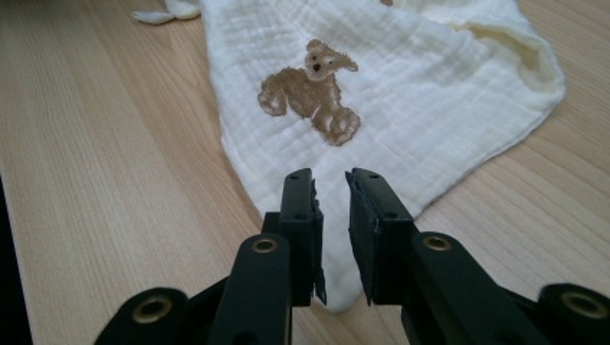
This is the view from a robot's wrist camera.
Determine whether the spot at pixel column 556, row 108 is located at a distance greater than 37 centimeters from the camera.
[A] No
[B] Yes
A
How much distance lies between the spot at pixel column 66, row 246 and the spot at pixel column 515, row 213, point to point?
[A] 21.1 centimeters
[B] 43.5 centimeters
A
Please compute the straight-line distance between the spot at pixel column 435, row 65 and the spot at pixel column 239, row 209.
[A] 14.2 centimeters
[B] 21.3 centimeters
A
